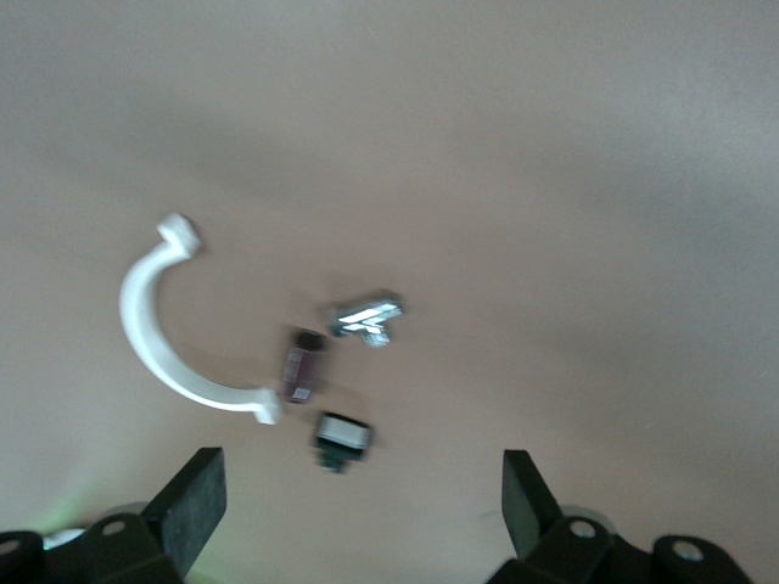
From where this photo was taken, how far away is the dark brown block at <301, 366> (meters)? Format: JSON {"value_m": 0.399}
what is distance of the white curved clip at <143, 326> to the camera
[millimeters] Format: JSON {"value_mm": 415}
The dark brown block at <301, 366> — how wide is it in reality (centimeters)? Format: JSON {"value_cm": 3.0}
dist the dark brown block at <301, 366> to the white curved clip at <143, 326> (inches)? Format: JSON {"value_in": 5.8}
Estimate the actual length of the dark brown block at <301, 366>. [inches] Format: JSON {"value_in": 2.5}
